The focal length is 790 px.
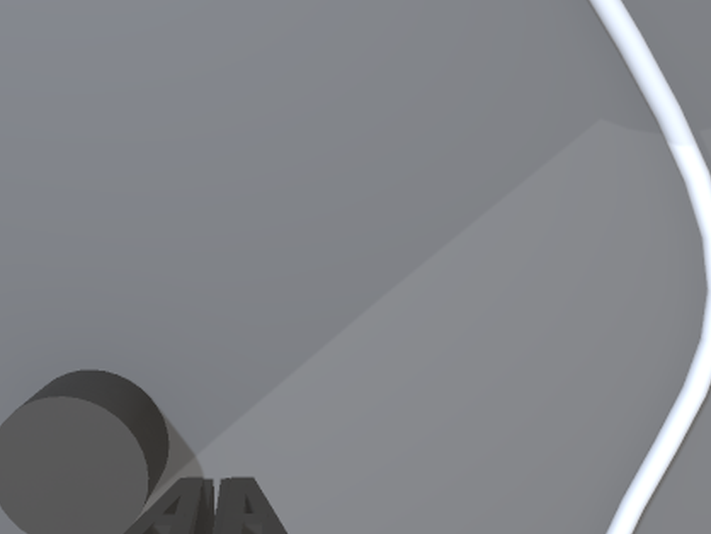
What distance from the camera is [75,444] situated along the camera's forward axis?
0.214 m

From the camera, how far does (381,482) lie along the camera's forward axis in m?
0.242

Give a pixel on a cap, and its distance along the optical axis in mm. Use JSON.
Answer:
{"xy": [79, 460], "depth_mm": 215}

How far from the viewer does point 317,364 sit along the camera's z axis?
0.236m

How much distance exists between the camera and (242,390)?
0.778 feet

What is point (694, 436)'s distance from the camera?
239mm

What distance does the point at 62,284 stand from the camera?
0.232m

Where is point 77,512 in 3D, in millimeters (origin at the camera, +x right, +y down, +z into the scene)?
(-80, 70, 217)

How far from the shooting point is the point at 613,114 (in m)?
0.223

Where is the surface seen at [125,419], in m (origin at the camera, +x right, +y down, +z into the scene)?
(-0.065, 0.043, 0.215)

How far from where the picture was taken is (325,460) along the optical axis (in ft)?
0.790
